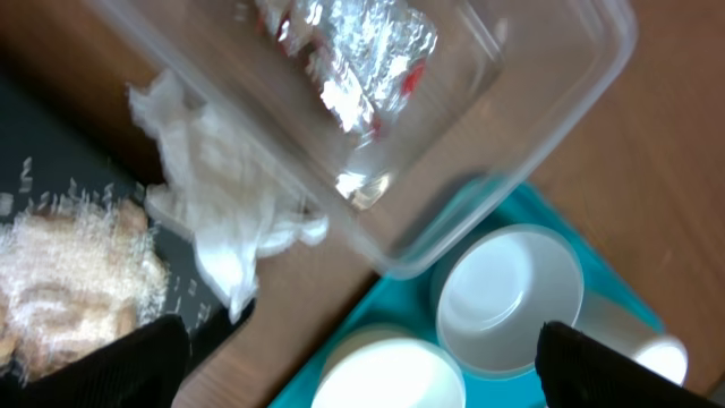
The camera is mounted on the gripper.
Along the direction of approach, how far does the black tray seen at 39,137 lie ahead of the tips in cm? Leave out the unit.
15.1
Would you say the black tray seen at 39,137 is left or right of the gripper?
left
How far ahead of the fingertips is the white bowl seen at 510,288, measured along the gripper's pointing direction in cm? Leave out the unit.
18.6
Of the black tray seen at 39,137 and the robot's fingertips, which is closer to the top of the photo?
the black tray seen at 39,137
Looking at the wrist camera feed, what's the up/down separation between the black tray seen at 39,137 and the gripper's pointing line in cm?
up: 1.0
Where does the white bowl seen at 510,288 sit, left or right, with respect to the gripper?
right
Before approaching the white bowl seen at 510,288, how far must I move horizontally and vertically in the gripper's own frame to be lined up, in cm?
right: 12.9 and down: 13.5
